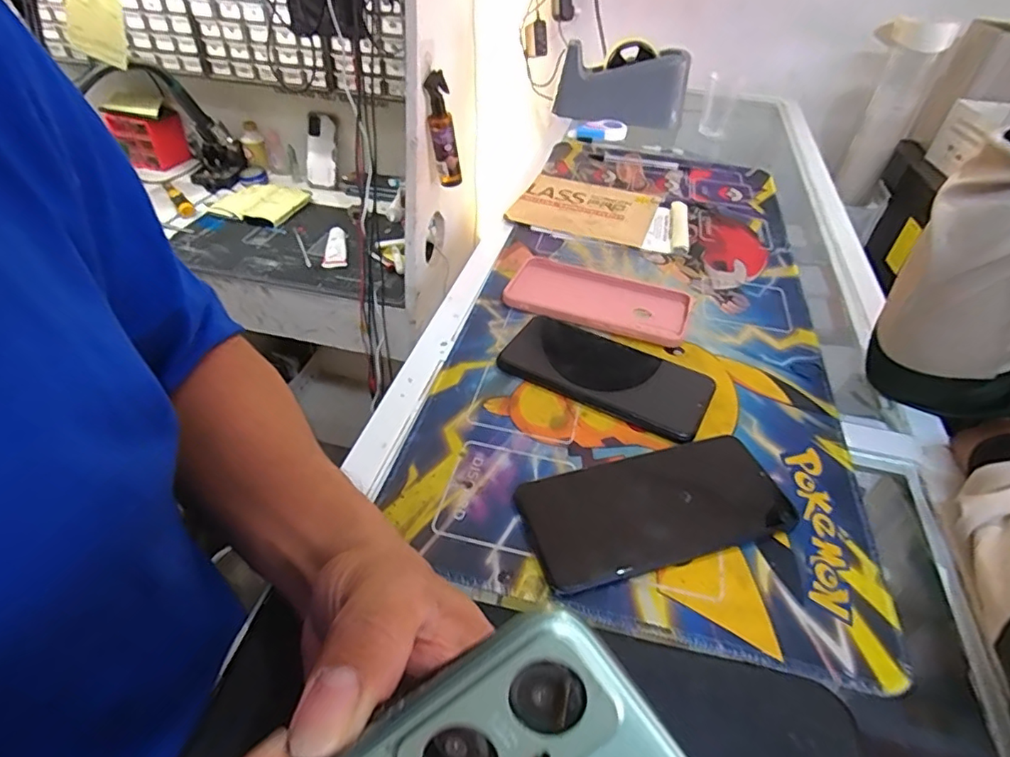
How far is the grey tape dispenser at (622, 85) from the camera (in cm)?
89.6
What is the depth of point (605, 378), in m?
0.436
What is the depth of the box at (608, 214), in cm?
65.7
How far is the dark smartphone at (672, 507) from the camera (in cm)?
34.4
